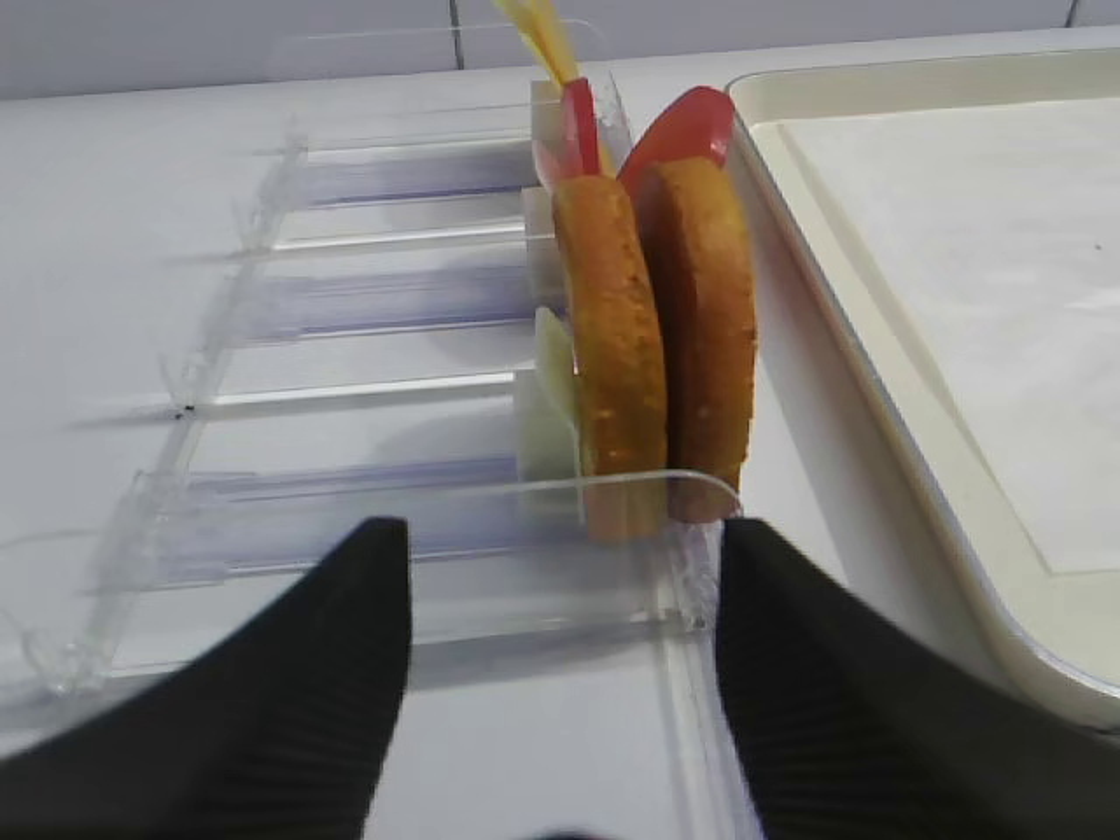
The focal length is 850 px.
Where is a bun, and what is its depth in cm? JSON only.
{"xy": [690, 210], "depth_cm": 20.5}
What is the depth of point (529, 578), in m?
0.249
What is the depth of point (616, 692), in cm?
22.1
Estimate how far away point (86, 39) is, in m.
0.553
